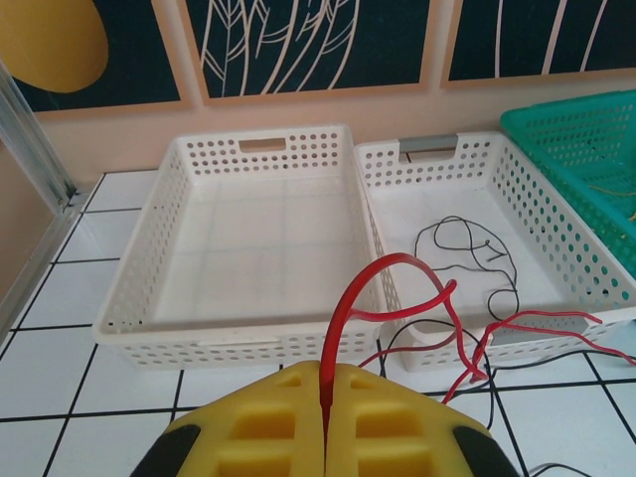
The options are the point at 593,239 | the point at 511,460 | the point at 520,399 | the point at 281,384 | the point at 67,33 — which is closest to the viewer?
the point at 281,384

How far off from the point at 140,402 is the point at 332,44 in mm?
486

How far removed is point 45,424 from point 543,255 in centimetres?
54.8

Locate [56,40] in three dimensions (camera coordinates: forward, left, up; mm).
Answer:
(504, 336, 259)

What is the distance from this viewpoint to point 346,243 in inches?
19.71

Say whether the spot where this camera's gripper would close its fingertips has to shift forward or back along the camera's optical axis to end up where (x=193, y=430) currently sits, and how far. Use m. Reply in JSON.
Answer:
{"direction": "back", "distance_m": 0.031}

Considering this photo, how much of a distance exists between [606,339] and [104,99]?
2.218 feet

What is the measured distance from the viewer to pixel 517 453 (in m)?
0.32

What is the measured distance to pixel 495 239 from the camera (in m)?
0.49

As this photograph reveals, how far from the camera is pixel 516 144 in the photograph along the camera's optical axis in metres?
0.50

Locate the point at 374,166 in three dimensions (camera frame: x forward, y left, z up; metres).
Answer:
(0.528, -0.078, 0.100)

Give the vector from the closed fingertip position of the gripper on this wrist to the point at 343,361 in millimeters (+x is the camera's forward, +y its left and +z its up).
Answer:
(297, -26, -86)

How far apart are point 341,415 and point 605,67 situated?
0.72 meters

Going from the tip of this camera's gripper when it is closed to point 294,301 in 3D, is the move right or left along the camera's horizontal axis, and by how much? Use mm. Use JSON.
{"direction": "left", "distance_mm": 26}

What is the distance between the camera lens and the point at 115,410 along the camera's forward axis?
36.6 centimetres

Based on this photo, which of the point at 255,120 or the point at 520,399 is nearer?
the point at 520,399

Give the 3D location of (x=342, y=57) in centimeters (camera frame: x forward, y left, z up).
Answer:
(54.0, -3.6, 25.3)

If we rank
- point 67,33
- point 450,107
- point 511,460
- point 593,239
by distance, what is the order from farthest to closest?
point 450,107 > point 67,33 > point 593,239 > point 511,460

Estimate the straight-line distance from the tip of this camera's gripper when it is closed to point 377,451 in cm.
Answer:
3.6

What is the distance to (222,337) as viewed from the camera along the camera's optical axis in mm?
326

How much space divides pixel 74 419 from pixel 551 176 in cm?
55.1

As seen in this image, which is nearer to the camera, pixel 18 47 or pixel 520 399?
pixel 520 399

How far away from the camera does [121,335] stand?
12.98 inches

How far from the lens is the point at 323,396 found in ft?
0.25

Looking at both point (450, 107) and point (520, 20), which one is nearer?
point (520, 20)

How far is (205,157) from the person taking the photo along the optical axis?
0.58m

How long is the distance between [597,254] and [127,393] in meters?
0.47
